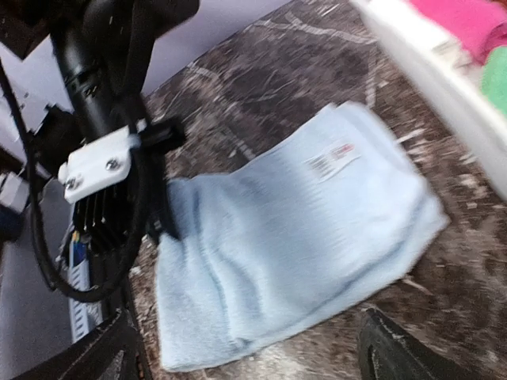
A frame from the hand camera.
My fingers need to get to the sewn label. Left or right, up or down, forward or back, by how much each? I need it in m. A rough figure will do. Tell me briefly.
It needs 0.07 meters right, 0.01 meters up and 0.15 meters forward.

How far am I from the blue towel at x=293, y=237, measured at the fingertips? I need it in m. A rough figure will do. Tell me briefly.
roughly 0.12 meters

